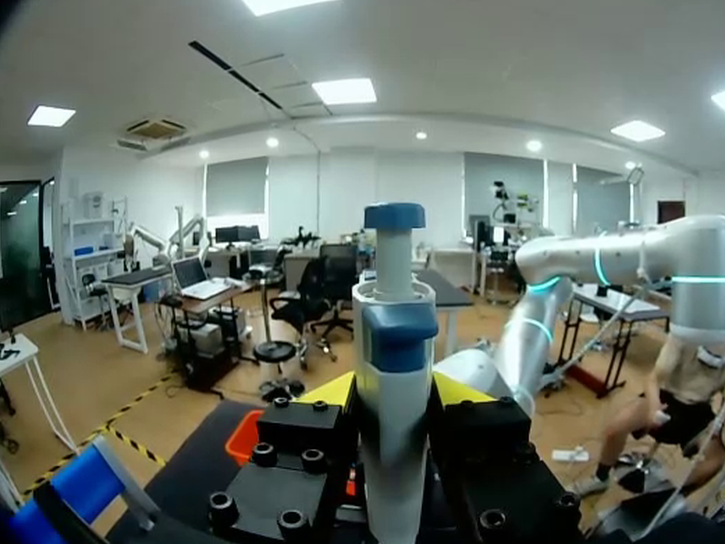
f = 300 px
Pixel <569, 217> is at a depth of 470 centimetres.
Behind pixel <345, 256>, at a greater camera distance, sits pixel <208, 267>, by 153 centimetres.
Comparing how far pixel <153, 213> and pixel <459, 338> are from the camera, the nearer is pixel <459, 338>.
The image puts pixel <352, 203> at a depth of 505 centimetres.
